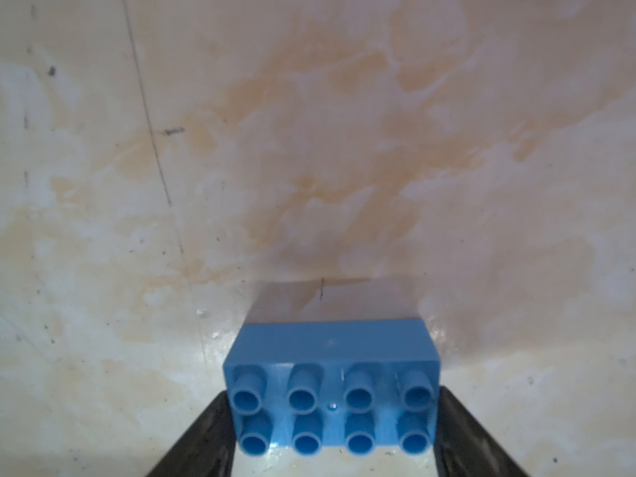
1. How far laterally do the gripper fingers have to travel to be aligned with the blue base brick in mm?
right: 1 millimetre
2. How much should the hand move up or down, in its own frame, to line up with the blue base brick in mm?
up: 16 millimetres
